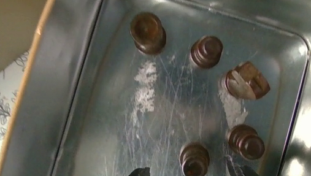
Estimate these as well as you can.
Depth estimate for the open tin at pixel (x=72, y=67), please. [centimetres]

13.5 cm.

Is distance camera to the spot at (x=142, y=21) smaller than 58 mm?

No.

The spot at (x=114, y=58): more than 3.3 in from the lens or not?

Yes.

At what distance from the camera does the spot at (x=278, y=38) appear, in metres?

0.133 m.

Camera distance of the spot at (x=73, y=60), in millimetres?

132 mm.

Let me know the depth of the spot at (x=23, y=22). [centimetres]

12.2 cm.

